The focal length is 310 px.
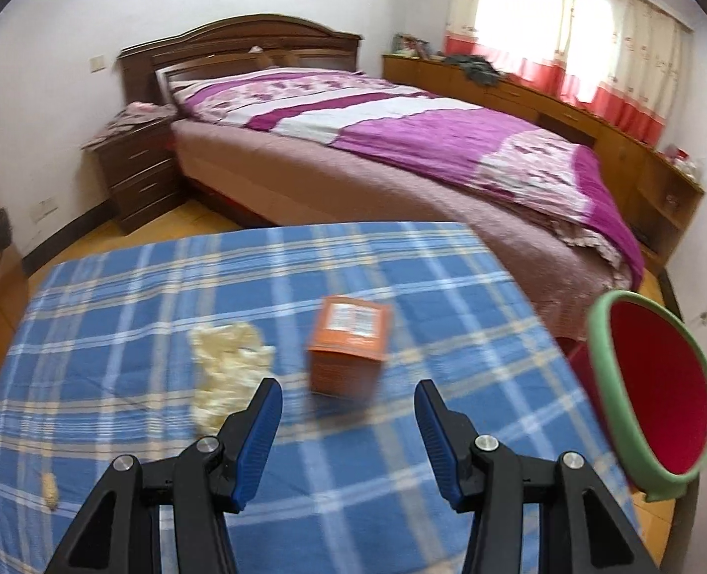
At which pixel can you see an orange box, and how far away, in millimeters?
[348, 345], 164 millimeters

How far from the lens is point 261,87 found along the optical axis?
1411 millimetres

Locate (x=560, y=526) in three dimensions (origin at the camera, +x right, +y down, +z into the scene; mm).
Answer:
(50, 56, 43)

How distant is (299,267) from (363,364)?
0.487 feet

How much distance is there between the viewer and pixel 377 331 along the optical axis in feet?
0.573

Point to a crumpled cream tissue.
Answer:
[226, 366]

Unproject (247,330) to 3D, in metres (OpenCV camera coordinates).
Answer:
(-0.067, 0.027, 0.185)

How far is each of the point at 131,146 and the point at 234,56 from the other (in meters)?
0.941

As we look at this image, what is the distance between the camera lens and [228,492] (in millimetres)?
58

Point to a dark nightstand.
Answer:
[139,172]

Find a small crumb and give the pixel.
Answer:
(49, 484)

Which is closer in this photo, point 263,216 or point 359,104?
point 263,216

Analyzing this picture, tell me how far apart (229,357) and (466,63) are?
320.6 cm

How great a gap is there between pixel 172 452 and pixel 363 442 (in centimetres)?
12.5

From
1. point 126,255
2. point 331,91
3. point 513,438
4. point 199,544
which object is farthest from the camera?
point 331,91

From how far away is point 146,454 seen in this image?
0.143 metres

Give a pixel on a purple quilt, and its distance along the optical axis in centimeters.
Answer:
[405,126], 87.4 centimeters

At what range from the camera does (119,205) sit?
45.40 inches

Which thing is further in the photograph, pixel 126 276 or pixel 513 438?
pixel 126 276

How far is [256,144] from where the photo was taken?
0.939m

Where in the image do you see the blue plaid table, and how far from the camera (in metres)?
[335,514], 0.137 metres

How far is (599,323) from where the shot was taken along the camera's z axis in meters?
0.219

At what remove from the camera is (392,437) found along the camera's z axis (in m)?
0.175
